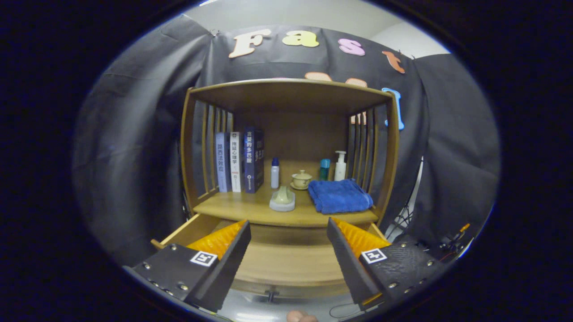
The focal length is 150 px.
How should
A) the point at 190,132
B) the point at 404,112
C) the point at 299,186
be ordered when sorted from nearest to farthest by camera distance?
the point at 190,132, the point at 299,186, the point at 404,112

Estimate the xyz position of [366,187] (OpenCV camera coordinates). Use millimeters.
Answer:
(267, 80, 455)

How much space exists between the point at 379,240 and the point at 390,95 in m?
0.397

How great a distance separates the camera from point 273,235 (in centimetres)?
43.8

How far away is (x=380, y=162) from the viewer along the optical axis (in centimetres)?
69.8

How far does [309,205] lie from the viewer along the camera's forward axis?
0.442 meters

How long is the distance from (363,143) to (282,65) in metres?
0.647

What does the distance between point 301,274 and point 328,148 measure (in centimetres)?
57.6

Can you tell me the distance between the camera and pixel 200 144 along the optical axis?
0.711m

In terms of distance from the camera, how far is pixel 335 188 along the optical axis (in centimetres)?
45.1

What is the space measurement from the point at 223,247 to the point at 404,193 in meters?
1.083

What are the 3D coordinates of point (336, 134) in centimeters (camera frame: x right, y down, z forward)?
(22.0, -17.1, 63.9)

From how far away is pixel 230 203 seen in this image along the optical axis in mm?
431

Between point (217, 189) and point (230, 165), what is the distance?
0.120 metres

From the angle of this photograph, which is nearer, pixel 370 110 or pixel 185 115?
pixel 185 115

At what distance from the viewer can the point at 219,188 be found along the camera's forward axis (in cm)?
51.5

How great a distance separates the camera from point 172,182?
614 mm

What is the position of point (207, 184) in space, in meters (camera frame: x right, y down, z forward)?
(-0.280, 0.068, 0.441)

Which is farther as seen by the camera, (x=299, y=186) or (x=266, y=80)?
(x=299, y=186)

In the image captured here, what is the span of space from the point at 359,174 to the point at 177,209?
0.957 meters

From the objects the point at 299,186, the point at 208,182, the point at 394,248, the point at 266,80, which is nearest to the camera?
the point at 394,248

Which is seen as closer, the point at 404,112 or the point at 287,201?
the point at 287,201

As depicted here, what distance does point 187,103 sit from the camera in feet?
0.951
